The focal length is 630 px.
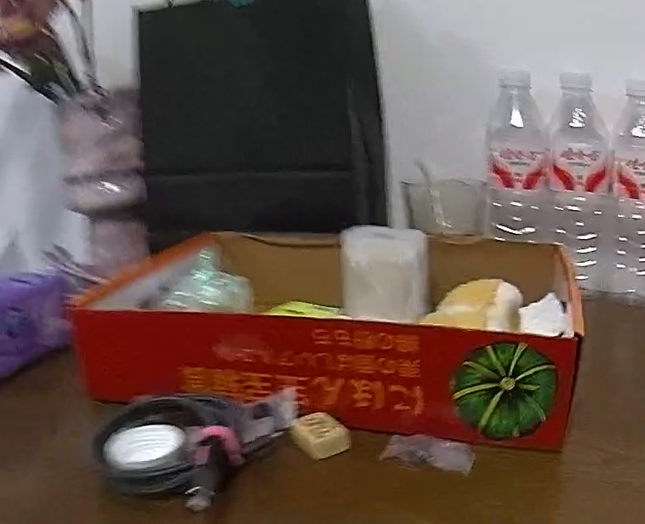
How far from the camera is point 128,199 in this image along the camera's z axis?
72.5 centimetres

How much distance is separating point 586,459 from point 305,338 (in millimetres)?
174

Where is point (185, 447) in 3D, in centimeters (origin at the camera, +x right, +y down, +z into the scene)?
(-7.4, 9.8, 32.1)

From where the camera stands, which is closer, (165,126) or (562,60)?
(562,60)

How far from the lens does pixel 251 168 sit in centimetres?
64.1

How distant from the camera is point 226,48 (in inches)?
24.74

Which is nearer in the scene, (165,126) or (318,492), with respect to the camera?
(318,492)

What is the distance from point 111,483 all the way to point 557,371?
0.247 meters

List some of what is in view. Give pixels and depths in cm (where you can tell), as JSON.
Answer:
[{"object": "beige block", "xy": [322, 435], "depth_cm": 33.7}, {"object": "small clear packet", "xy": [427, 452]}, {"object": "paper roll", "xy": [385, 274], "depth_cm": 48.9}, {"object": "orange cardboard box", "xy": [325, 372], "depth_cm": 35.5}, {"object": "coiled black cable", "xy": [163, 478]}]

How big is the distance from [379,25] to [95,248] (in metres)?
0.431

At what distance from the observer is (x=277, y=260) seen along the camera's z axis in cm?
59.2

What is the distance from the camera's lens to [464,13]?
62.7 cm

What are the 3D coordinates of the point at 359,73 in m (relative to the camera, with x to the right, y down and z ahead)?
(0.038, -0.188, 0.607)

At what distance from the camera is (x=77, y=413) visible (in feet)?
1.330

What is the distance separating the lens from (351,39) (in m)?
0.584

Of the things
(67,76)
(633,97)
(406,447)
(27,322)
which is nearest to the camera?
(406,447)

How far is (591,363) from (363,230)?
0.684ft

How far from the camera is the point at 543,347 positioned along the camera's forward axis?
0.313 meters
